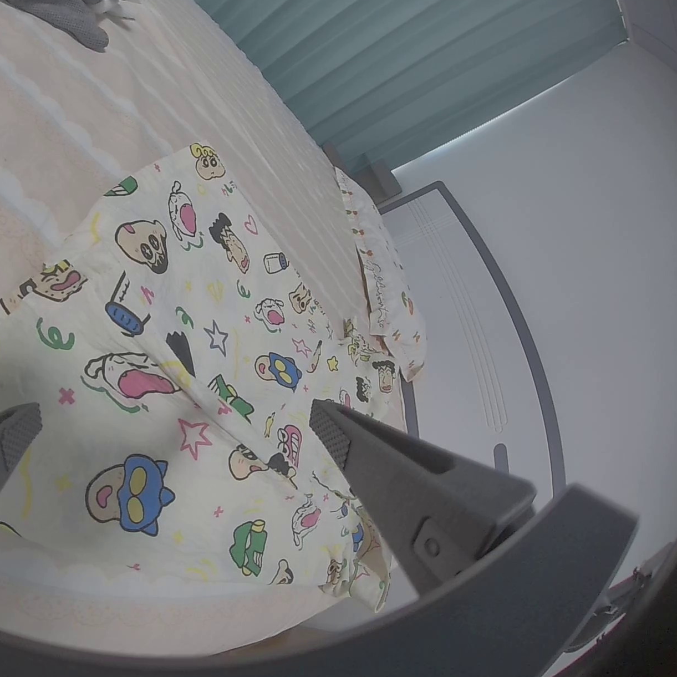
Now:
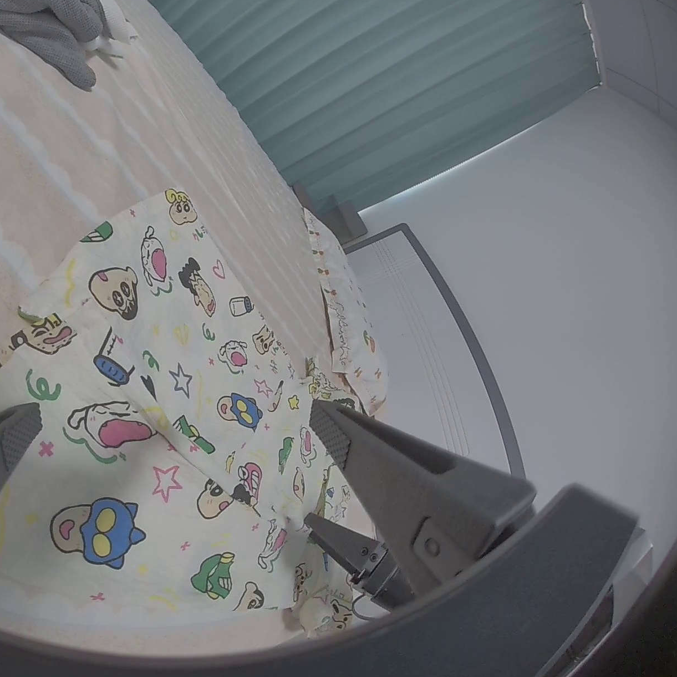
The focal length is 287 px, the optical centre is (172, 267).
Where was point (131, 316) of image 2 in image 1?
[161, 270]
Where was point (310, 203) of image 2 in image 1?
[341, 163]
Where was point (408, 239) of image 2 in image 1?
[445, 197]
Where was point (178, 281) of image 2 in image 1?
[209, 236]
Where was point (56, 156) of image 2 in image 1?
[74, 114]
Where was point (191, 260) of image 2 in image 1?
[221, 216]
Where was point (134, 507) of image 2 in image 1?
[164, 465]
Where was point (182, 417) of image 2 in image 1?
[219, 376]
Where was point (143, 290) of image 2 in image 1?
[173, 244]
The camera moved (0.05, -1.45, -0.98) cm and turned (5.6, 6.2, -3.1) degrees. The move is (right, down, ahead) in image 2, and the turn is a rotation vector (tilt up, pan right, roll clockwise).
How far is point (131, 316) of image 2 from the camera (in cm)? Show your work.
In image 1: (161, 270)
Lens distortion: small
Without the rotation = (161, 270) rotated by (-5.6, -6.2, 3.1) degrees = (129, 297)
Parallax in y = 297 - 316 = -19 px
Pixels from centre = 297 - 267 = 30 px
Depth = (focal length × move down - pixels from centre × move ahead) / parallax = (287 × (-1.45) - 30 × (-0.98)) / (-19) = (-416.15 - (-29.4)) / (-19) = -386.75 / (-19) = 20.4 cm
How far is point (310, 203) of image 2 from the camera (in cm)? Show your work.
In image 1: (341, 163)
Lens distortion: too large to triangulate
Depth by eye ≈ 161.9 cm
